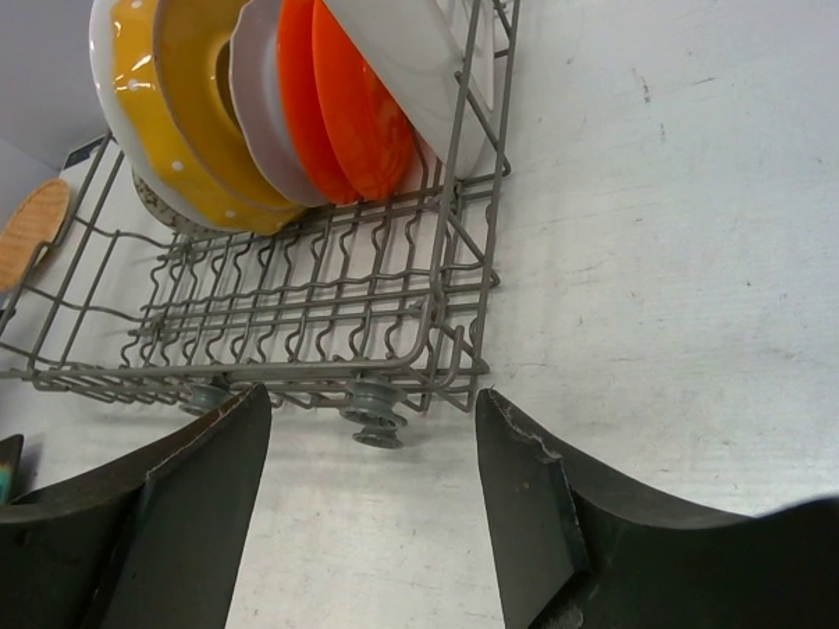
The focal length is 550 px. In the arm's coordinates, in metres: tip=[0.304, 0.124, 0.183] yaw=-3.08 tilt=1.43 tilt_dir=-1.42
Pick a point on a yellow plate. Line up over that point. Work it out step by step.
Yellow plate: at (176, 166)
Going straight down, the gripper lands at: (553, 514)
Error right in the image ≈ -0.168 m
Error up in the image ≈ 0.206 m
Image right, in the arm's axes = (cos(yaw), sin(yaw)) = (cos(-3.08), sin(-3.08)) = (-0.998, -0.062)
Image up, in the arm's axes = (-sin(yaw), cos(yaw)) = (0.062, -0.998)
Move = error right * image right + error up * image up = -0.168 * (-0.998, -0.062) + 0.206 * (0.062, -0.998) = (0.180, -0.195) m
New position = tip + move = (0.304, 0.124) + (0.180, -0.195) = (0.484, -0.071) m
Length of the move = sqrt(0.180^2 + (-0.195)^2) = 0.265 m
Lined up before moving (within 0.02 m)? 0.265 >= 0.02, so no
